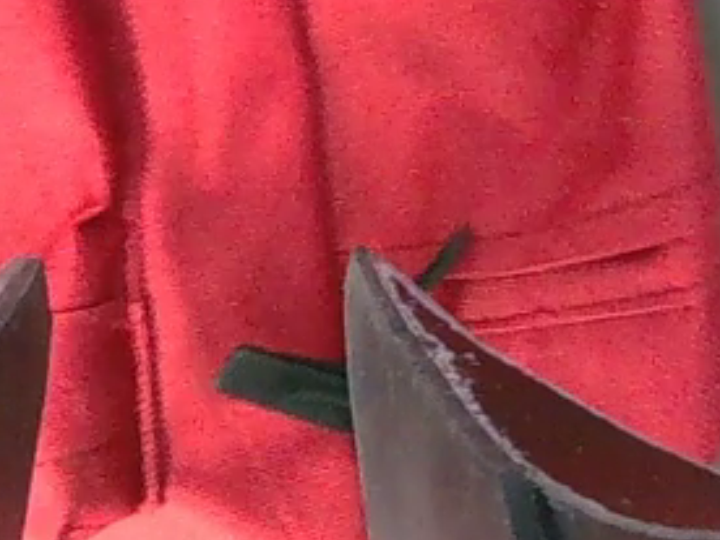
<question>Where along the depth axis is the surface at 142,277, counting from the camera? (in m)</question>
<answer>It's about 0.180 m away.</answer>
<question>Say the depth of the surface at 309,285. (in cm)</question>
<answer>It's roughly 17.8 cm from the lens.</answer>
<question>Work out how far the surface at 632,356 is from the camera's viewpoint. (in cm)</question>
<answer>It's about 16.6 cm away.</answer>
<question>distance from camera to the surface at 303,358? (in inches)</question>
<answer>Somewhere near 7.1 in.</answer>
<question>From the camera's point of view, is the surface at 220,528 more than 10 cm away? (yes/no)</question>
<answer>yes</answer>
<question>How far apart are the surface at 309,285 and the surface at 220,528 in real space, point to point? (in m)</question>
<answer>The distance is about 0.049 m.</answer>
